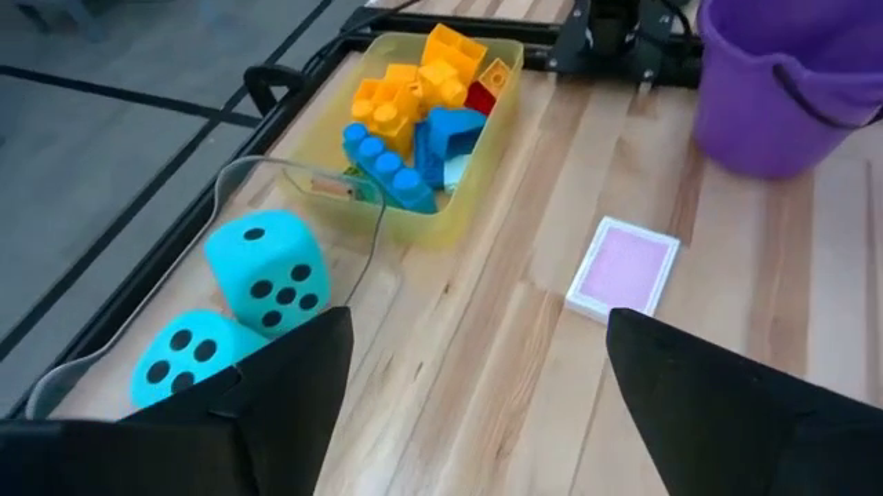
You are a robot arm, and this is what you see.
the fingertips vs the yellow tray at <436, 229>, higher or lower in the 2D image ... Lower.
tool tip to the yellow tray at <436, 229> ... 29.5 centimetres.
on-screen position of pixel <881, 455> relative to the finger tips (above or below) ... Below.
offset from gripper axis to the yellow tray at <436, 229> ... 1.8 centimetres left, 6.2 centimetres down.
